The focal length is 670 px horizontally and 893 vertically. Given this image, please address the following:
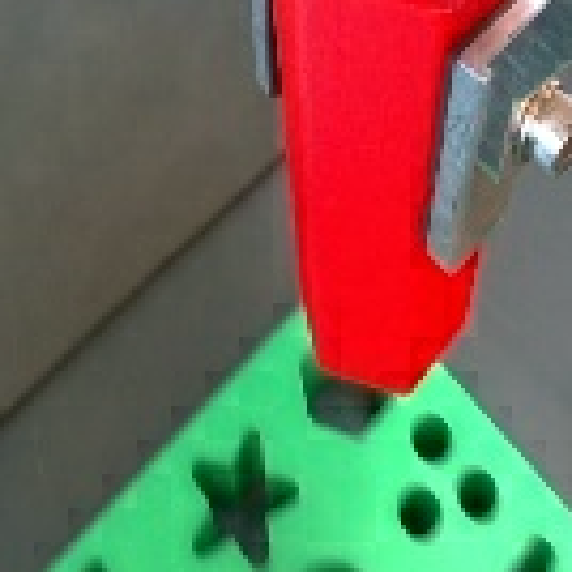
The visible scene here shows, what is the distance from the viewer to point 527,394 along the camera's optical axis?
16.31 inches

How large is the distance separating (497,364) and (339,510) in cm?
14.6

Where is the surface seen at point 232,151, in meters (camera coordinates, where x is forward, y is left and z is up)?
(0.478, 0.037, 0.072)

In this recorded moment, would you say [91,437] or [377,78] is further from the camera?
[91,437]

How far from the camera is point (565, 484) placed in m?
0.39

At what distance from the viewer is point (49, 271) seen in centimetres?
42.1

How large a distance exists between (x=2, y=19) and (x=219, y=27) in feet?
0.45

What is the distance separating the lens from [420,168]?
0.13 meters

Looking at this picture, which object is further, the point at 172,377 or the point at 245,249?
the point at 245,249

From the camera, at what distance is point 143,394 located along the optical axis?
1.391ft

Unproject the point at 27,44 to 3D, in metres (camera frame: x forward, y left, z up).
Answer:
(0.398, 0.150, 0.106)

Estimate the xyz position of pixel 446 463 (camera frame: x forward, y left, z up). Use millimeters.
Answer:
(347, -84, -70)

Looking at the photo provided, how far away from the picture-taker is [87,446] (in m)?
0.41

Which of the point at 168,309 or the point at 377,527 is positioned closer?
the point at 377,527

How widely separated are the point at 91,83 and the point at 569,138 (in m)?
0.36

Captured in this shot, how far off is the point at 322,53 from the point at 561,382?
1.146ft

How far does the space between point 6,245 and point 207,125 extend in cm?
14.1

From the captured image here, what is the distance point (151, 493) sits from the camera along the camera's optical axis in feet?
1.13

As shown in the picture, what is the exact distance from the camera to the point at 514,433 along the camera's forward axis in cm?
40.4

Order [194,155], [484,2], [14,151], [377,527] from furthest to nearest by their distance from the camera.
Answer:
[194,155], [14,151], [377,527], [484,2]

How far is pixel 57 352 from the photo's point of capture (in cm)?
42.9

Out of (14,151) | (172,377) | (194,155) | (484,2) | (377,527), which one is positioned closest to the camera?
(484,2)

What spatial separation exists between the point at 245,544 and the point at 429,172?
28.0cm
